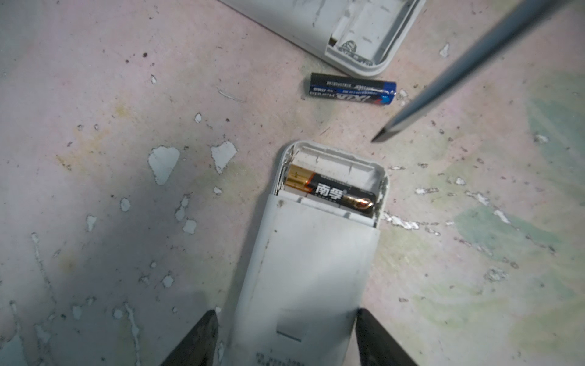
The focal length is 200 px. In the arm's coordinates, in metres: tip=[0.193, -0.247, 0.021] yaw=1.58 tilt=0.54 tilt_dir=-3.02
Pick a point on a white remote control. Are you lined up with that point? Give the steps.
White remote control: pixel (310, 269)
Spot straight below the gripper: (282, 319)
Error right in the image ≈ 0.012 m
Error up in the image ≈ 0.021 m
Image right, in the arm's axes = (cos(yaw), sin(yaw)) = (cos(1.58), sin(1.58)) = (-0.009, 1.000)
Image up, in the arm's axes = (-sin(yaw), cos(yaw)) = (-1.000, -0.009)
Move = error right * image right + error up * image up = 0.012 * (-0.009, 1.000) + 0.021 * (-1.000, -0.009) = (-0.021, 0.012) m
Target = tip + move = (0.193, -0.247) + (-0.021, 0.012) = (0.172, -0.235) m
Distance to move = sqrt((-0.021)^2 + 0.012^2) = 0.024 m
Lined up (within 0.02 m)? 0.024 >= 0.02, so no
